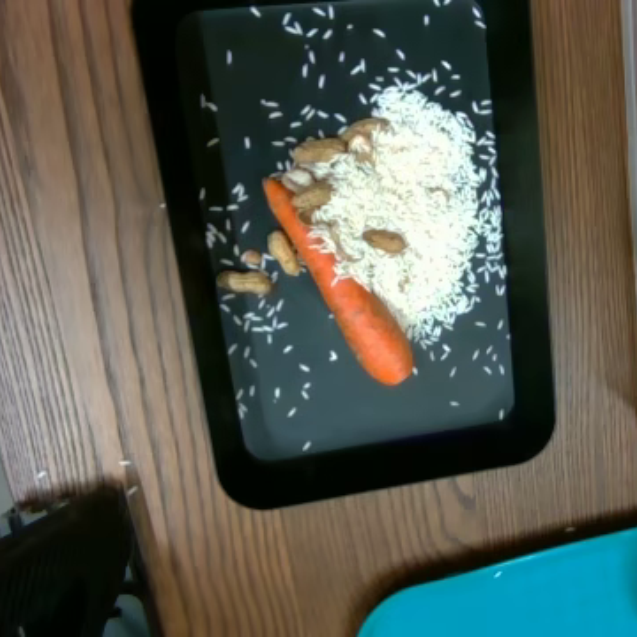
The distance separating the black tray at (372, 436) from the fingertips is 25 centimetres.
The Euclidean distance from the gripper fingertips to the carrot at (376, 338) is 22 centimetres.
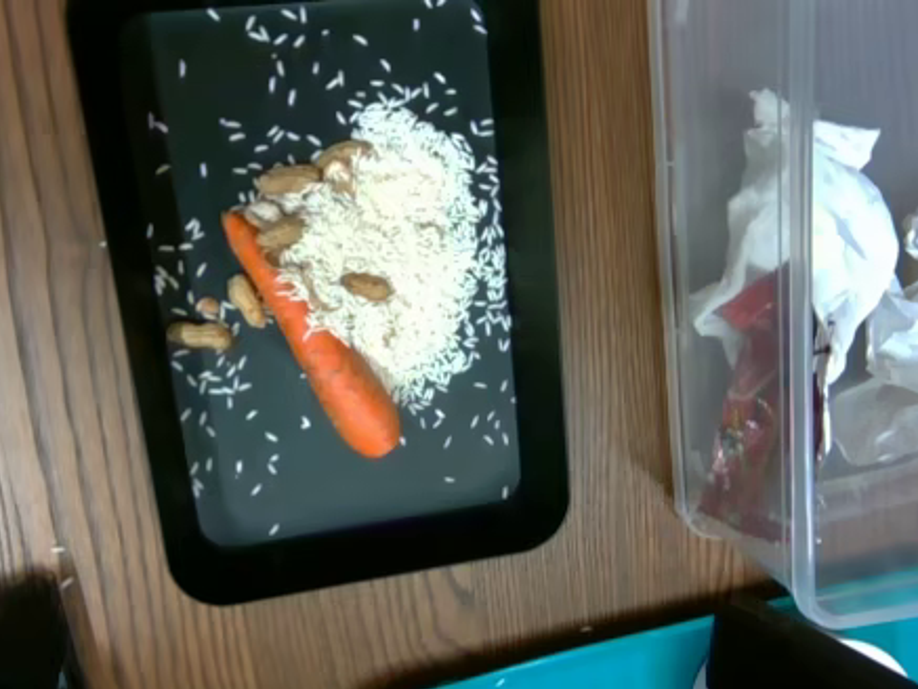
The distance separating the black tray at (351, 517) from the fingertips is 25 centimetres.
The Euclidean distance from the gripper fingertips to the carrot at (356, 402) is 22 centimetres.
